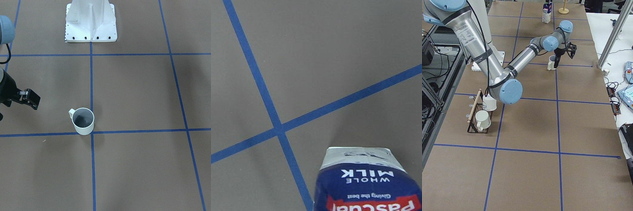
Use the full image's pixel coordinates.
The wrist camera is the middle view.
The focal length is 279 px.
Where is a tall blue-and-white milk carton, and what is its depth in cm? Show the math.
Location: (374, 190)
Edges: (316, 183), (416, 183)
Size in pixels = 416 − 316 = 100 px
Real size ≈ 7.1 cm
Depth = focal length × real size / size in pixels = 279 × 7.1 / 100 = 19.8 cm
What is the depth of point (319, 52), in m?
0.339
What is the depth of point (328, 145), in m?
0.329
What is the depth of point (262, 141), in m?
0.332
